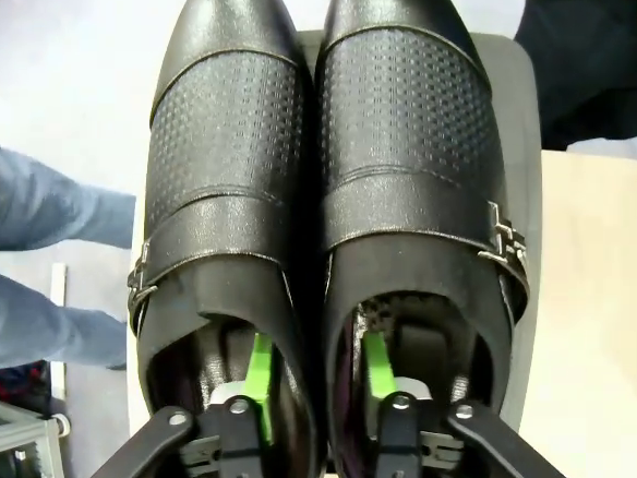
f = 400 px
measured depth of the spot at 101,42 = 145.6 cm
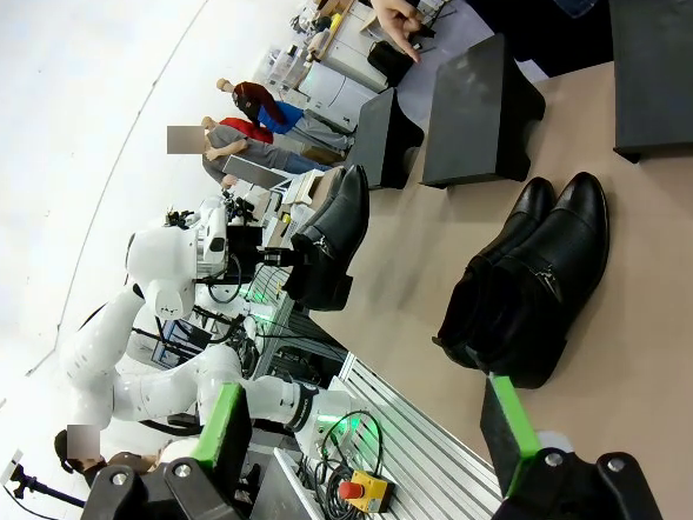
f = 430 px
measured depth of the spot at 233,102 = 367.2 cm
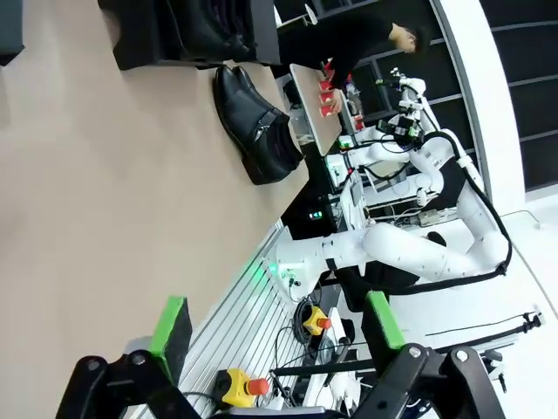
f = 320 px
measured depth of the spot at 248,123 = 62.1 cm
